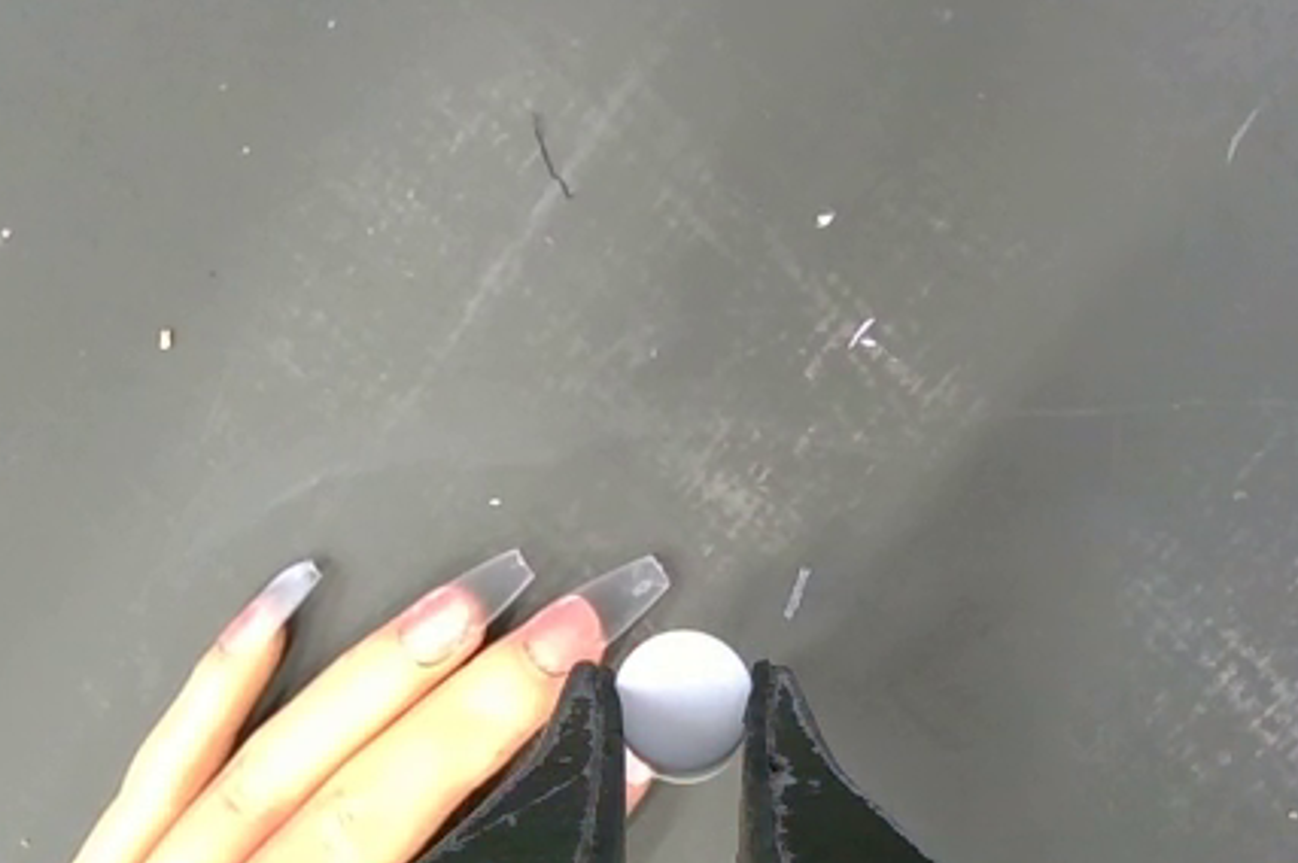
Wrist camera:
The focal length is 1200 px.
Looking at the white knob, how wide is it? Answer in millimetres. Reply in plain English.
Somewhere near 14 millimeters.
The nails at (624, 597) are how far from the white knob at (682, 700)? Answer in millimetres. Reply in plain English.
Just about 51 millimeters.
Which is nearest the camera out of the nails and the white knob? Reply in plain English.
Closer: the white knob
